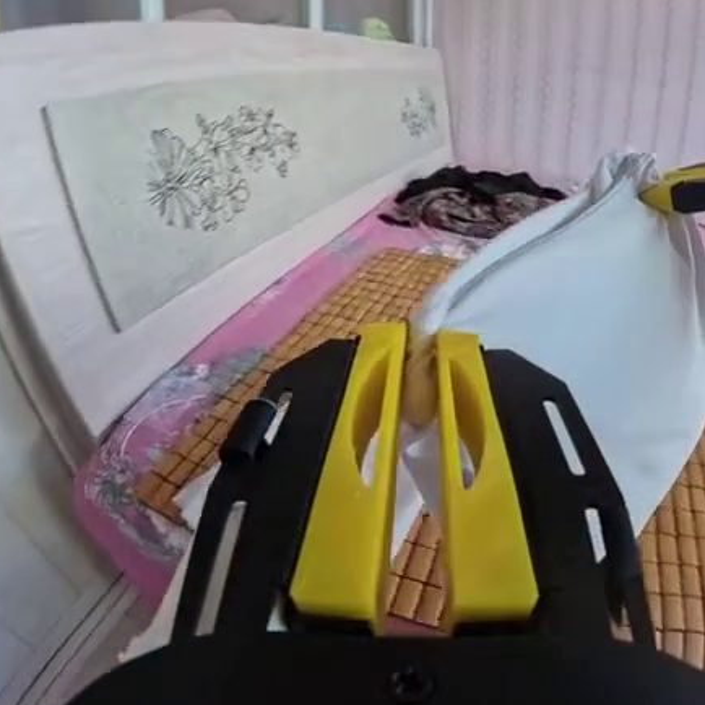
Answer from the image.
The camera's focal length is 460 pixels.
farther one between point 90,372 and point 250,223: point 250,223
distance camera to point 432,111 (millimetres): 1988
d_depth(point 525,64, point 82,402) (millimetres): 1169
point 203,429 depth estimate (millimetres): 780
